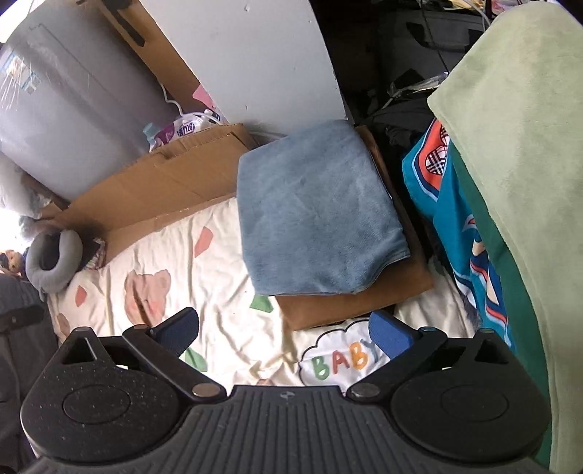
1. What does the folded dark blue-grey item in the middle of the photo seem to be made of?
Fabric
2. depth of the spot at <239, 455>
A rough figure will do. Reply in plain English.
The photo places the spot at <239, 455> at a depth of 4cm.
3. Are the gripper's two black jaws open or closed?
Open
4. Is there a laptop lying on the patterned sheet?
No, there is no laptop on the patterned sheet.
